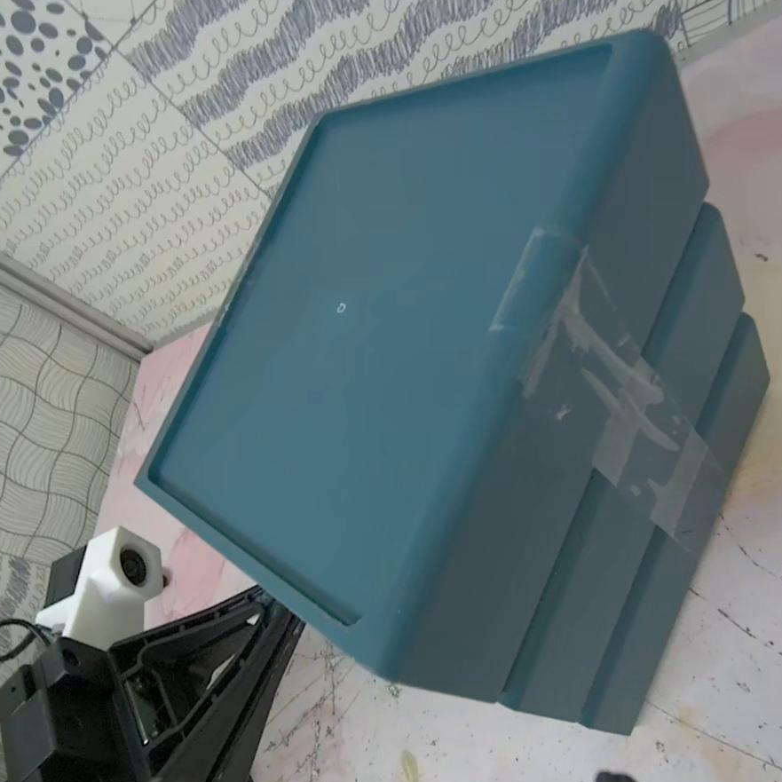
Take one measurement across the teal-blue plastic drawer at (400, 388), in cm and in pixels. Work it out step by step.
True span ≈ 19.4 cm
Opposite edges: (305, 618), (538, 59)
Span in the image = √((538 − 305)² + (618 − 59)²) = 606 px
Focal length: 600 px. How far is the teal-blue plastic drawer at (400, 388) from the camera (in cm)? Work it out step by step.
Depth = focal length × true span / span in the image = 600 × 19.4 / 606 = 19.2 cm
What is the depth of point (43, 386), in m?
0.828
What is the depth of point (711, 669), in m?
0.310
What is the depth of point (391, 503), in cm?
18.5
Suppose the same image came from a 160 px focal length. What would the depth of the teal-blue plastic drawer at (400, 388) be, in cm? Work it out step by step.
Depth = focal length × true span / span in the image = 160 × 19.4 / 606 = 5.1 cm
